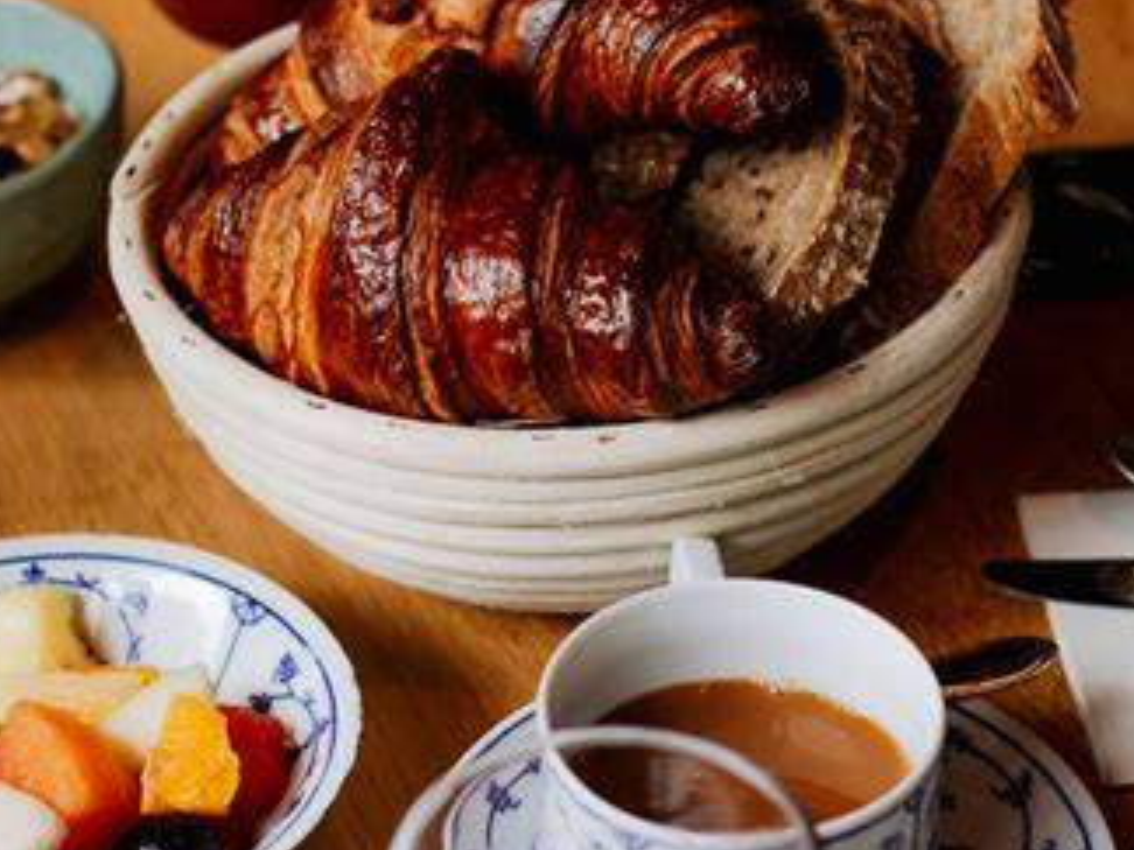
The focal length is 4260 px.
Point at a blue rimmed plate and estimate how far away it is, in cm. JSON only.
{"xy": [117, 624], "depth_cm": 96.0}
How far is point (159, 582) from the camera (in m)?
0.958
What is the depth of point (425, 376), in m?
0.921
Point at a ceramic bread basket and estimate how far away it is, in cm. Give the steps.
Position in the image: (544, 473)
Edge pixels: (159, 376), (901, 473)
Apparent size = √((901 - 159)² + (473 - 376)²) = 748 px
Actual size ≈ 16.3 cm
Depth = focal length · actual size / apparent size = 4260 · 16.3 / 748 = 92.8 cm
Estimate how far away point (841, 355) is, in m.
0.946
